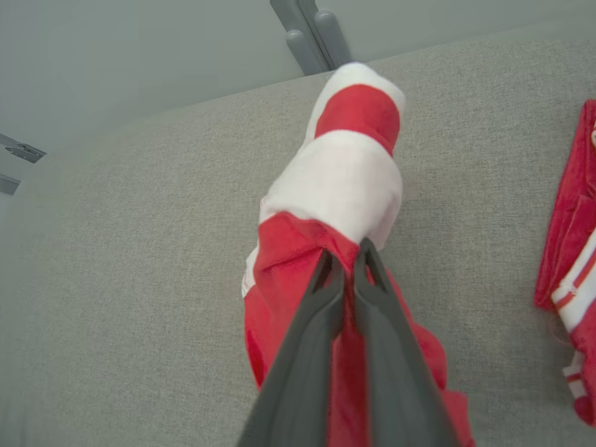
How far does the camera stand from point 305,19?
0.524 m

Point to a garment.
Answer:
(337, 193)

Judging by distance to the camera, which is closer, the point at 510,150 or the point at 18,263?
the point at 510,150

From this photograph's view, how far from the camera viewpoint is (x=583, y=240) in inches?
5.59

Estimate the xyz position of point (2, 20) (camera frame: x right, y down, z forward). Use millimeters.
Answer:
(-539, -371, 581)

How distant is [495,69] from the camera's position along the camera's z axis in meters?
0.212

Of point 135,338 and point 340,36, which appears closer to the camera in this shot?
point 135,338

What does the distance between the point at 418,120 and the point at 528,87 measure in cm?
7.8

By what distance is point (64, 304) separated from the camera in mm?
360

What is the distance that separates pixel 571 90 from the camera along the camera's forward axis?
180mm

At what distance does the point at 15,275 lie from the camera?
44.4 centimetres

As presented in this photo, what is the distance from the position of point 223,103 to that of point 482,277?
1.029 ft

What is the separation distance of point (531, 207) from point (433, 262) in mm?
68

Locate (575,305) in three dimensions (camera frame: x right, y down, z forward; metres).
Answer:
(0.127, 0.038, 0.124)

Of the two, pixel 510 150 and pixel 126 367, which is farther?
pixel 126 367

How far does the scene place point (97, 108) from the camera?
0.797 metres

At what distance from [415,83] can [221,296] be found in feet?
0.776

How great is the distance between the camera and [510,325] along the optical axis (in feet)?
0.521
